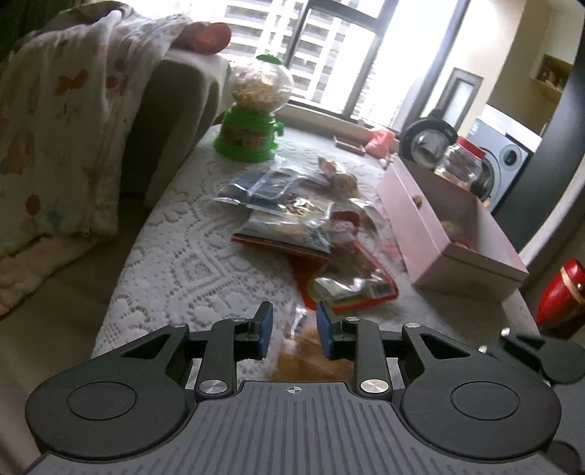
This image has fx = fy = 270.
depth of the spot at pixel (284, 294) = 0.22 m
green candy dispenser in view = Y
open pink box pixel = (438, 226)
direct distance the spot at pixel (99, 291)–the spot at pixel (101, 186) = 0.12 m
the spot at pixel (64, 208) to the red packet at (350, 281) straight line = 0.33 m
